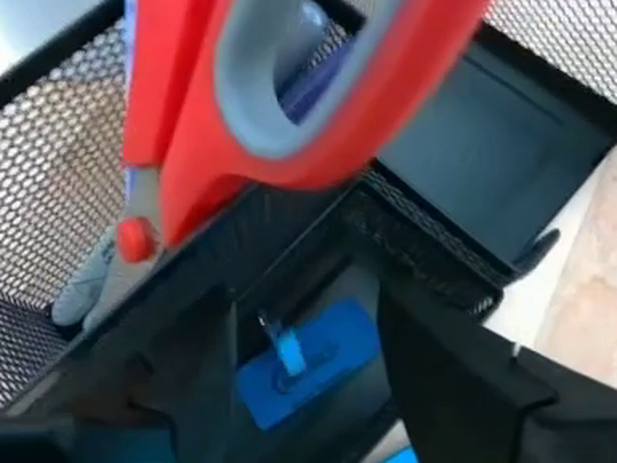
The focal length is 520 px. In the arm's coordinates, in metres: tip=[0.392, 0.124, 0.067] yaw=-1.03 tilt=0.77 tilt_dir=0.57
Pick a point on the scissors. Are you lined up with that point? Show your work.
Scissors: at (268, 60)
Going straight down, the gripper lands at: (303, 299)
Error right in the picture ≈ -0.006 m
Error up in the picture ≈ 0.023 m
Picture right, in the arm's axes = (cos(yaw), sin(yaw)) = (cos(-1.03), sin(-1.03)) = (0.515, -0.857)
Picture up, in the arm's axes = (-sin(yaw), cos(yaw)) = (0.857, 0.515)
Move = error right * picture right + error up * picture up = -0.006 * (0.515, -0.857) + 0.023 * (0.857, 0.515) = (0.017, 0.017) m
New position = tip + move = (0.392, 0.124) + (0.017, 0.017) = (0.409, 0.141) m
Length of the move = sqrt(0.017^2 + 0.017^2) = 0.024 m
Lined up (within 0.02 m)? 0.024 >= 0.02, so no
